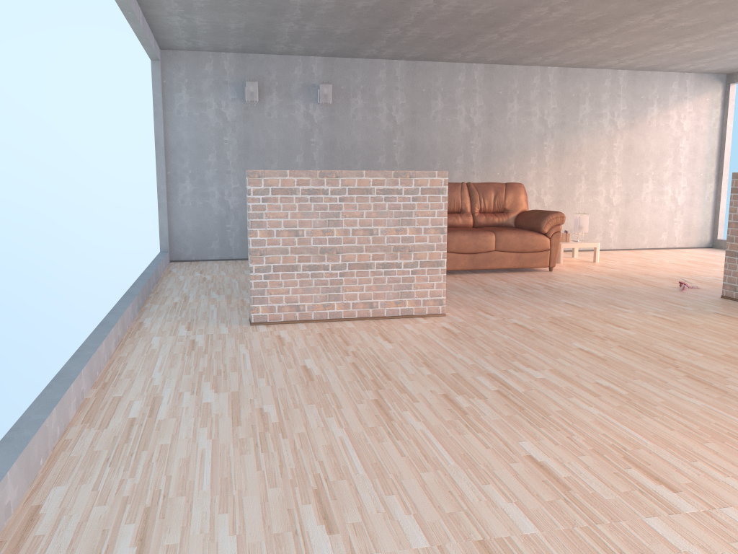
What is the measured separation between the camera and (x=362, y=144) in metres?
8.06

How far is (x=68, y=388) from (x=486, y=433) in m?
1.73

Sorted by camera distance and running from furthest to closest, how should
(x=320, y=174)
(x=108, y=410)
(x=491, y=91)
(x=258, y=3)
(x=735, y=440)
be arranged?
(x=491, y=91) → (x=258, y=3) → (x=320, y=174) → (x=108, y=410) → (x=735, y=440)

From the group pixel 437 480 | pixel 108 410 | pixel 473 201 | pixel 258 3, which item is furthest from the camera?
pixel 473 201

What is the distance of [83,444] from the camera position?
243 cm

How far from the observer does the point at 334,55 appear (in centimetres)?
774

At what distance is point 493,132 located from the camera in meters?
8.42

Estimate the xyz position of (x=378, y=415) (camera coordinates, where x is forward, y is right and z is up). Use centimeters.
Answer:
(273, 4, -59)

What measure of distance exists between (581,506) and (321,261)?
2790mm

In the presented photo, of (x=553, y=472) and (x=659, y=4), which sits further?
(x=659, y=4)

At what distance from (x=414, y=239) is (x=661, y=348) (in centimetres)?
175

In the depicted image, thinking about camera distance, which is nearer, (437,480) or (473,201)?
(437,480)

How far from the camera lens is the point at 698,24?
20.2ft

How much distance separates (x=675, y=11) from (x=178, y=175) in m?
5.49

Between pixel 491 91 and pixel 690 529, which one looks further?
pixel 491 91

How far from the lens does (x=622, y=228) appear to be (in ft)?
29.7

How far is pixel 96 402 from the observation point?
289 cm

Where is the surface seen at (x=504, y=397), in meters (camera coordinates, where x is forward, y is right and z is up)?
(2.96, 0.63, -0.56)

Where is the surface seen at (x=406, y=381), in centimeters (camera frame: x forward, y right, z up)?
(319, 19, -52)

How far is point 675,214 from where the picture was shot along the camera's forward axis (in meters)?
9.21

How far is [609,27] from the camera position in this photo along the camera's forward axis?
628 cm

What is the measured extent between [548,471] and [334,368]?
1449 millimetres

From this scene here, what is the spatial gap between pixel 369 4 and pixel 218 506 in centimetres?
465
